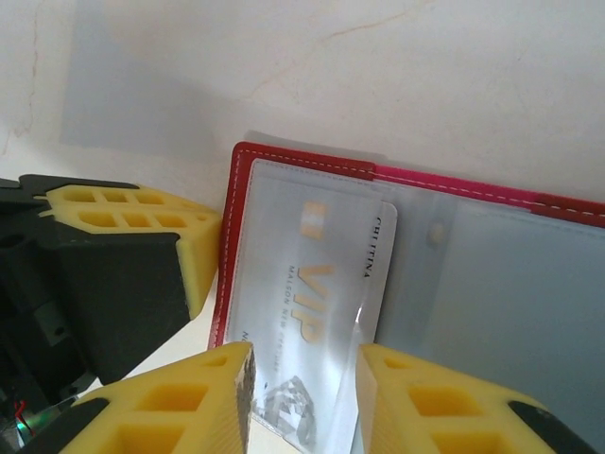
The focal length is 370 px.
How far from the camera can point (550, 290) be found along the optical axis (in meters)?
0.088

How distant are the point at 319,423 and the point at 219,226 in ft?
0.263

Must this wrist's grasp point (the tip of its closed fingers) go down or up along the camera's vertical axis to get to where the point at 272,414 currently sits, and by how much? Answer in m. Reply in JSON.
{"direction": "down", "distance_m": 0.036}

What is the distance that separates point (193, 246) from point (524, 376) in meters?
0.102

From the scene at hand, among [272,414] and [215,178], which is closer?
[272,414]

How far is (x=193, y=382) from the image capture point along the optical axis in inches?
2.81

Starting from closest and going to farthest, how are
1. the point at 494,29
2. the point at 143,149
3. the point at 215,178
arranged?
the point at 494,29 → the point at 215,178 → the point at 143,149

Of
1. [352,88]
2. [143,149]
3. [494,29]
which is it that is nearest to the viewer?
[494,29]

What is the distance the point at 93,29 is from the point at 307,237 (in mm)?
197

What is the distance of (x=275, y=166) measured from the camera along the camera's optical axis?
0.135m

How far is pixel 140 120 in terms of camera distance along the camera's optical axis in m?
0.192

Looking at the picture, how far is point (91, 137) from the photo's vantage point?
224mm

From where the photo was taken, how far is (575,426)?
0.086 m

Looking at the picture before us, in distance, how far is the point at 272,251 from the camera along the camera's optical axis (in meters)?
0.134

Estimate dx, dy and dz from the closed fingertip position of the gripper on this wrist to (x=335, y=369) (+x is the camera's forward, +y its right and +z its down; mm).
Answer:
(27, 10, 13)

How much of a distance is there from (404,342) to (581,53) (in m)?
0.085

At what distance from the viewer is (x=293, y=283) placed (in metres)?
0.129

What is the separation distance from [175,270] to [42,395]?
0.055 metres

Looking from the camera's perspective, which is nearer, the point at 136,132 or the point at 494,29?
the point at 494,29

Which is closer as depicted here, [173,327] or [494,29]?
[494,29]

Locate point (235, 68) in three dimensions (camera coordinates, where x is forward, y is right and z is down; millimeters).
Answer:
(149, -26, -64)

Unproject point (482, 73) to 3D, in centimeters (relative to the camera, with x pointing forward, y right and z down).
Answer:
(9.6, 4.7, -4.0)

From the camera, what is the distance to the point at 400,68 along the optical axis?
109 millimetres

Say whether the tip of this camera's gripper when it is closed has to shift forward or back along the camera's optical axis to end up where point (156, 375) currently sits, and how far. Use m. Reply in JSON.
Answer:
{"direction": "back", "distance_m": 0.021}

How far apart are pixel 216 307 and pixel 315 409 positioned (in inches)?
2.26

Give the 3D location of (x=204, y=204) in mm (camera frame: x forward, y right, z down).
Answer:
(162, -42, -10)

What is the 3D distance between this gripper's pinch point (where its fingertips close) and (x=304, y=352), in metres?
0.034
